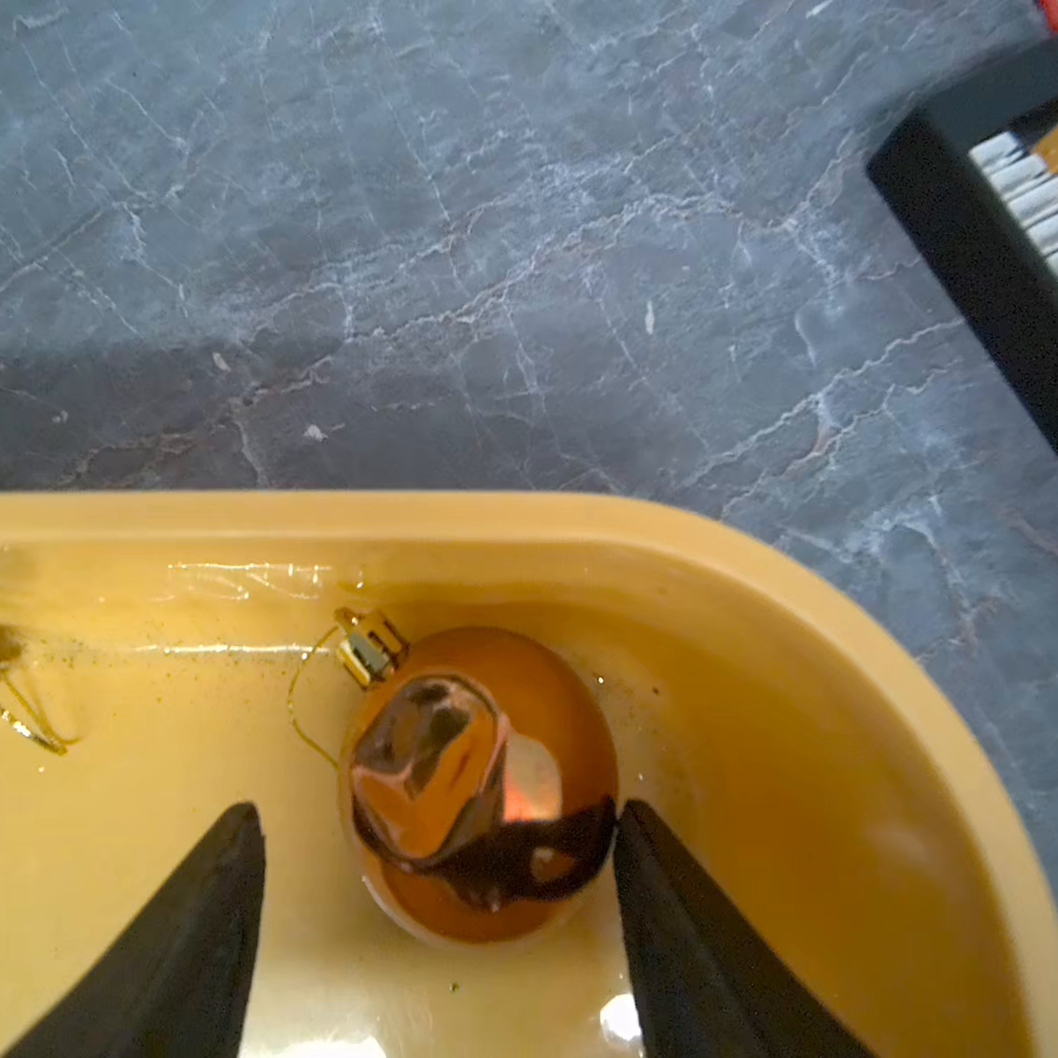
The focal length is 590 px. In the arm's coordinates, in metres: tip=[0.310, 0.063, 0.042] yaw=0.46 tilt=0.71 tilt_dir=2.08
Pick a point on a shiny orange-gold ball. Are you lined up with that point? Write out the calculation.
Shiny orange-gold ball: pixel (481, 778)
Spot straight below the gripper: (475, 855)
Offset right in the image ≈ 0.001 m
Offset up in the image ≈ 0.013 m
Image right, in the arm's axes = (cos(yaw), sin(yaw)) = (cos(0.46), sin(0.46)) = (0.896, 0.444)
Image up, in the arm's axes = (-sin(yaw), cos(yaw)) = (-0.444, 0.896)
Move = offset right × image right + offset up × image up = 0.001 × (0.896, 0.444) + 0.013 × (-0.444, 0.896) = (-0.005, 0.012) m
Goal = tip + move = (0.310, 0.063) + (-0.005, 0.012) = (0.305, 0.075) m
Length of the move = √((-0.005)² + 0.012²) = 0.013 m
Lined up (within 0.02 m)? 0.013 < 0.02, so yes
